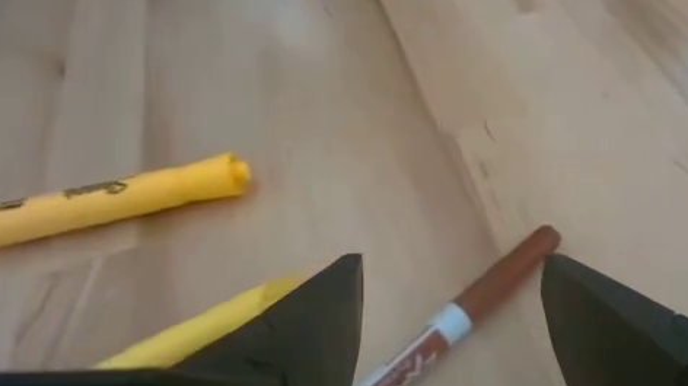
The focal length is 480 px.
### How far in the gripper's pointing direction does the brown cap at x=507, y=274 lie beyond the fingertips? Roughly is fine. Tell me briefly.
6cm forward.

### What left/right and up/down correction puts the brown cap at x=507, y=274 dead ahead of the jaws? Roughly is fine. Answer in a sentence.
Move 2cm right and 3cm down to align with the brown cap at x=507, y=274.

